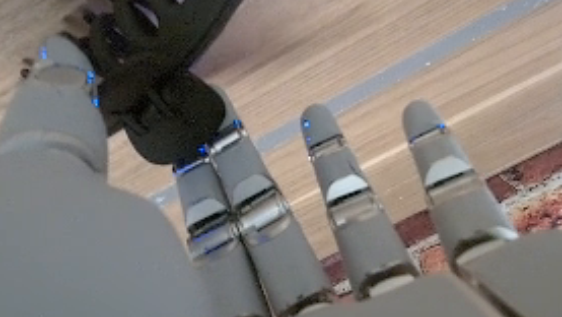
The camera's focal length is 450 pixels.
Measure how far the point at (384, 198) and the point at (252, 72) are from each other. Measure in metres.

0.250 m

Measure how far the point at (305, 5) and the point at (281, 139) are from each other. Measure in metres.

0.095 m

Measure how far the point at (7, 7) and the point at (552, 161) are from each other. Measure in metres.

0.517 m

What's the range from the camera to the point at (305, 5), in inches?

8.6 in

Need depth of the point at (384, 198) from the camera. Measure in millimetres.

446 mm

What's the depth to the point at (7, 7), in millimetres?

160 mm

